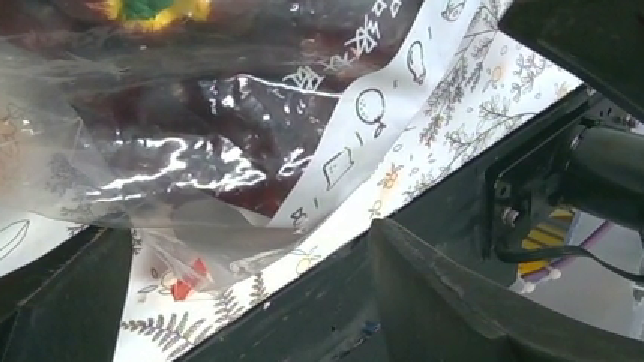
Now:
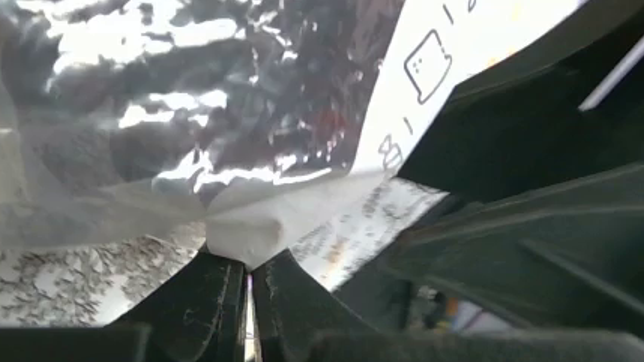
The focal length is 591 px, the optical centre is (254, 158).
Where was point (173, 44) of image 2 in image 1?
hidden
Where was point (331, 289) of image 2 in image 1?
[391, 213]
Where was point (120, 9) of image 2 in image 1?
out of view
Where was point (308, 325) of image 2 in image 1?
on the gripper
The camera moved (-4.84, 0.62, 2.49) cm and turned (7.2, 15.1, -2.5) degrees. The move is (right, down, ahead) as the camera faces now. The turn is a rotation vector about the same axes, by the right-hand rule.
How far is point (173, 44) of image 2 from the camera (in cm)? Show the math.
Match in image 1: hidden, so can't triangulate
Depth ≈ 15.2 cm
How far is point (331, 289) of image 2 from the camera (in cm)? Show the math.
Match in image 1: (391, 213)
Lens distortion: small
With the camera's turn undone = (391, 213) rotated by (-7.2, -15.1, 2.5) degrees = (230, 290)
Disparity in x = 230 - 331 = -101 px
Pixels from centre = 230 - 254 = -24 px
Depth = (focal length · move right - pixels from centre · move ahead) / disparity = (591 · (-4.84) - (-24) · 2.49) / (-101) = (-2860.44 - (-59.76)) / (-101) = -2800.68 / (-101) = 27.7 cm
